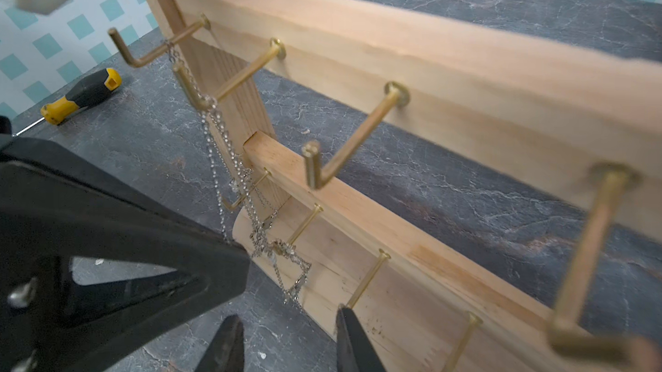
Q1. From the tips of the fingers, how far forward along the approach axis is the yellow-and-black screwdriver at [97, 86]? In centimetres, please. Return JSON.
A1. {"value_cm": 35.4}

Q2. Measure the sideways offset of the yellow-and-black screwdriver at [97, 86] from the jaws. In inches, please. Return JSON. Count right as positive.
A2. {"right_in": -10.3}

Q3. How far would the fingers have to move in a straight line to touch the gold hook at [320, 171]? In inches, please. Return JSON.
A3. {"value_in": 2.4}

